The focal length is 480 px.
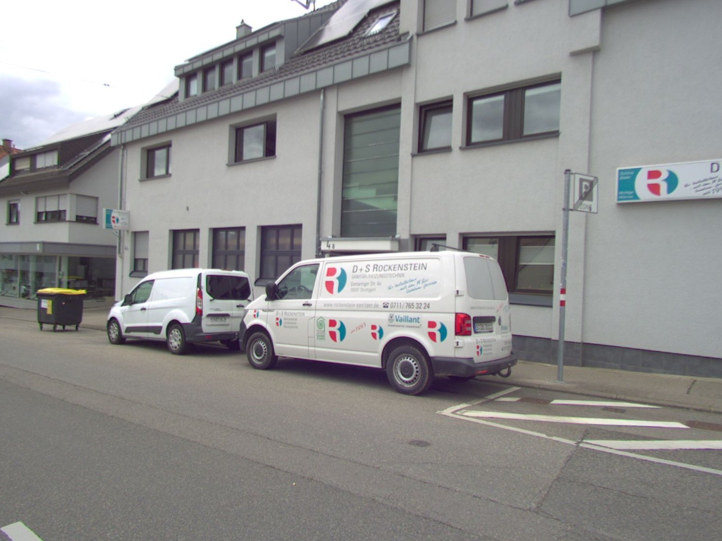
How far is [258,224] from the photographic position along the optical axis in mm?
14255

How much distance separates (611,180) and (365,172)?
5761 millimetres

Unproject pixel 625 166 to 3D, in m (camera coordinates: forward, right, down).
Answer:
(8.87, 4.64, -1.79)

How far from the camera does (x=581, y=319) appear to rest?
9214mm

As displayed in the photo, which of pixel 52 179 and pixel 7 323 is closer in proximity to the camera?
pixel 7 323

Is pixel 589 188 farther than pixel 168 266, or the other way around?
pixel 168 266

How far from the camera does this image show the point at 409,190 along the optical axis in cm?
1126

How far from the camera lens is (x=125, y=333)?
425 inches

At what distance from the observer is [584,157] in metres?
9.21

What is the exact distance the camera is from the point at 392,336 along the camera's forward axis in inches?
260

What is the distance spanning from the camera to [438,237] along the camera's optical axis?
11.1m

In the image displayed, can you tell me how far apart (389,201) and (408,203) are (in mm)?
895

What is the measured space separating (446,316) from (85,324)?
16726 mm

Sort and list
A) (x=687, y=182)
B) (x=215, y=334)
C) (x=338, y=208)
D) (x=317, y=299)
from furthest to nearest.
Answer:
(x=338, y=208) > (x=215, y=334) > (x=687, y=182) > (x=317, y=299)

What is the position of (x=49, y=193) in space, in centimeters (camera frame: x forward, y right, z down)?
(2389, -1655, -397)

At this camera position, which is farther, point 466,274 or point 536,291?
point 536,291

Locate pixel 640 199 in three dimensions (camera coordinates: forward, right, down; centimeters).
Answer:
(860, 475, -119)

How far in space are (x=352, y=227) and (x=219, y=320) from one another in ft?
14.7

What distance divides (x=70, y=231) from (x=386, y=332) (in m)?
22.5

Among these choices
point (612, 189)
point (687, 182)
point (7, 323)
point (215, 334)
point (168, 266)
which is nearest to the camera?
point (687, 182)

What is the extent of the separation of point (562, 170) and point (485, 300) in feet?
14.0

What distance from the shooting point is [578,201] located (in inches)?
303

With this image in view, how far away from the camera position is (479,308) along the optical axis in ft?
20.7
